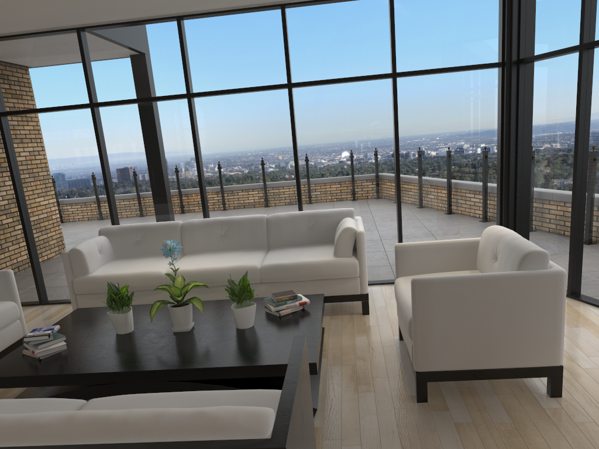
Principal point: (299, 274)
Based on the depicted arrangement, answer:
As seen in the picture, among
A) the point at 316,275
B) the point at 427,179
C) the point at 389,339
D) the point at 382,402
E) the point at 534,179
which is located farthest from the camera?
the point at 427,179

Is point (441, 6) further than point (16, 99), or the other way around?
point (16, 99)

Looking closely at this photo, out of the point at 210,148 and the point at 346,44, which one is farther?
the point at 210,148

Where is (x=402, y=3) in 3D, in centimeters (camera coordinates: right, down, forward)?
(93, -246, 469)

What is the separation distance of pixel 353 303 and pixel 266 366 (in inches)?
83.7

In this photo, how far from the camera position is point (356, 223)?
4.71 m

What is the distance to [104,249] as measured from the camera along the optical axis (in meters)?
4.94

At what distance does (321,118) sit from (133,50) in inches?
76.0

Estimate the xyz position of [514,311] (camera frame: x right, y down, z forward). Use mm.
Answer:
(1170, 203, 2810)

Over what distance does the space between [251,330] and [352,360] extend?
77cm

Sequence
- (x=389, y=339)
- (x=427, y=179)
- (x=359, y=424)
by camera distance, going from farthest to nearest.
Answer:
(x=427, y=179), (x=389, y=339), (x=359, y=424)

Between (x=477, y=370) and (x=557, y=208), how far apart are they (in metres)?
2.33

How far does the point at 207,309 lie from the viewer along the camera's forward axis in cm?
391

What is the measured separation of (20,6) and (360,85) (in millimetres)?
2916

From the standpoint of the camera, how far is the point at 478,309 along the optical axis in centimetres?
282

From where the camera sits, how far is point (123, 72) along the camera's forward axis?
504 centimetres

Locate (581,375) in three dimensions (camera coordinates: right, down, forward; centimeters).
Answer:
(172, 62, 315)

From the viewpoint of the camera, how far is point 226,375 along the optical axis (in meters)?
2.89

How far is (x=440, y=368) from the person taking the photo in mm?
2932

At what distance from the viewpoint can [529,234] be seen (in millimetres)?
4917

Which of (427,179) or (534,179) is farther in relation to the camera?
(427,179)

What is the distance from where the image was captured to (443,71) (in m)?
4.77

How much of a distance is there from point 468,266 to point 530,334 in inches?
37.2
